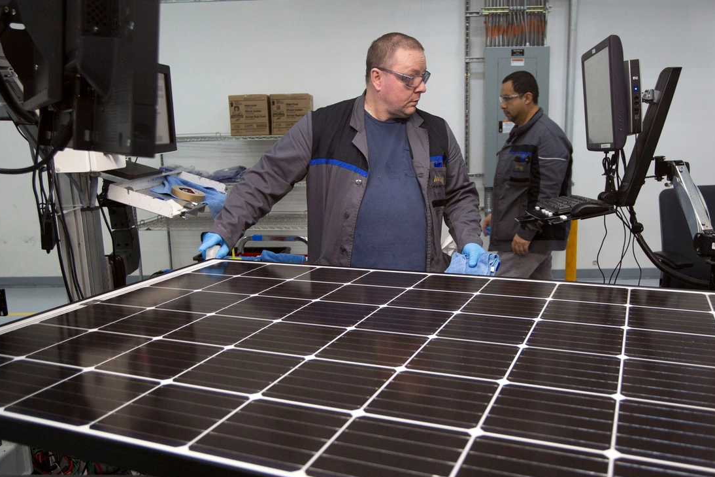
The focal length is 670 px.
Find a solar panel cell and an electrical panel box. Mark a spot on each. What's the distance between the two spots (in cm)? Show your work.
Solar panel cell: pixel (391, 458), depth: about 77.6 cm
Electrical panel box: pixel (492, 90), depth: about 352.1 cm
Difference across the image: about 125.7 cm
Depth difference = 352.1 - 77.6 = 274.5 cm
Straight-line distance = sqrt(difference across the image^2 + depth difference^2) = sqrt(125.7^2 + 274.5^2) = 301.9 cm
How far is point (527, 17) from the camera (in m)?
3.526
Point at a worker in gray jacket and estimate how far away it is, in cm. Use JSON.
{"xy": [368, 175], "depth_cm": 186.5}
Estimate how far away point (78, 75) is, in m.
0.978
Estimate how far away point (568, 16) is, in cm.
361.1
